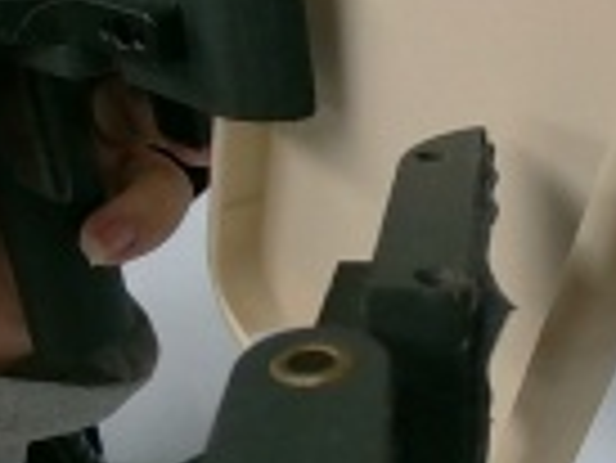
| foreground pick, the point at (528, 249) vs the point at (173, 352) | the point at (528, 249) |
| range to the point at (155, 132) | 23 centimetres |
| the point at (528, 249)–the point at (123, 420) distance | 34 centimetres |
